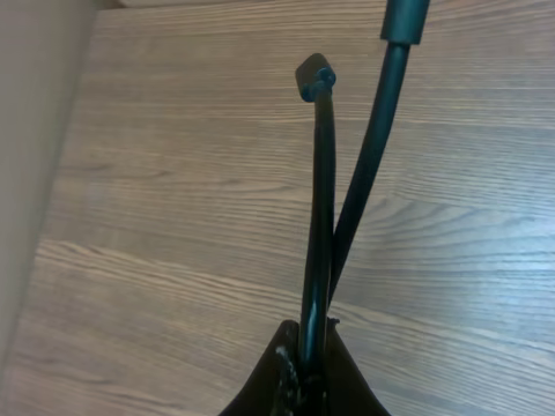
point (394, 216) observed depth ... 40.3 centimetres
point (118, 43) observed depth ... 61.6 centimetres
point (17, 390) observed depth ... 57.4 centimetres
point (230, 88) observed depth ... 51.7 centimetres
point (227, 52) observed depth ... 53.1 centimetres
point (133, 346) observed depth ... 50.8 centimetres
